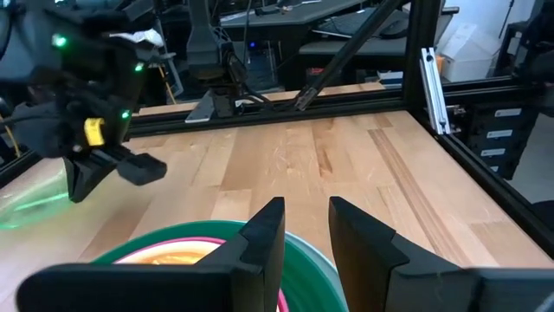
Query: Say how the jaws should travel, in their own frame, to arrive at the dark green plate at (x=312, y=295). No need to be exact. Answer in a sentence.
Result: To bring the fingertips to the dark green plate, the gripper must move 2 cm right, 12 cm down and 7 cm forward.
